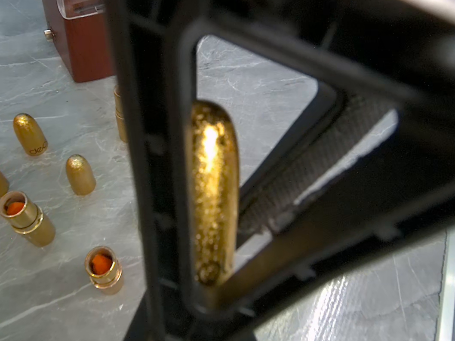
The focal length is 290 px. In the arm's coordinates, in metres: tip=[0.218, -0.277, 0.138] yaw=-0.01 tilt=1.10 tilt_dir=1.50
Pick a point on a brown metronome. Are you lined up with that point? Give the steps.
Brown metronome: pixel (73, 31)
Spot straight below the gripper: (190, 300)
Offset right in the picture ≈ -0.099 m
Offset up in the picture ≈ 0.212 m
Picture right, in the arm's axes = (cos(yaw), sin(yaw)) = (cos(-0.01), sin(-0.01)) = (1.000, -0.010)
Picture up, in the arm's axes = (-sin(yaw), cos(yaw)) = (0.010, 1.000)
Move = offset right * picture right + offset up * picture up = -0.099 * (1.000, -0.010) + 0.212 * (0.010, 1.000) = (-0.097, 0.213) m
New position = tip + move = (0.218, -0.277) + (-0.097, 0.213) = (0.121, -0.064) m
Distance to move = sqrt((-0.097)^2 + 0.213^2) = 0.234 m
Lined up (within 0.02 m)? 0.234 >= 0.02, so no
